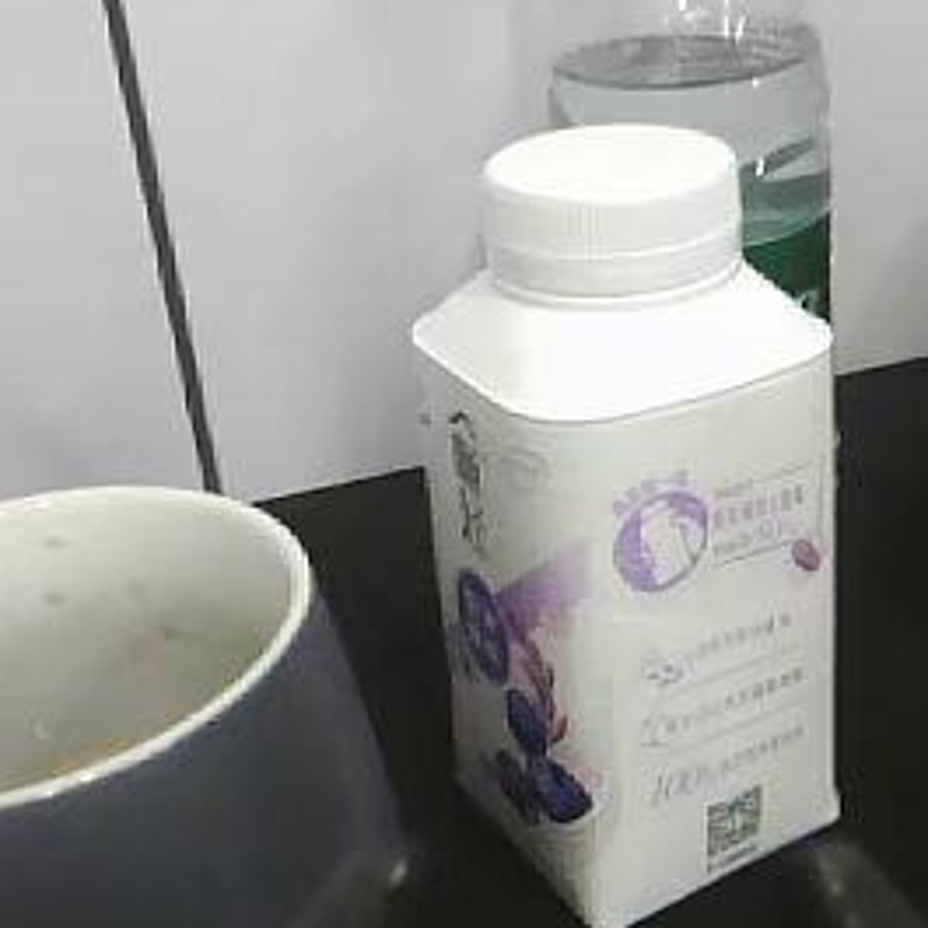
Please tell me how long the bottle at [632, 421] is.
A: 12.4 cm B: 7.1 cm
A
In the real world, how wide is the bottle at [632, 421]?
A: 3.7 cm B: 6.6 cm
B
How far does the bottle at [632, 421] lie from the point of view of this shot?
A: 12.8 cm B: 6.6 cm C: 3.4 cm D: 24.7 cm
D
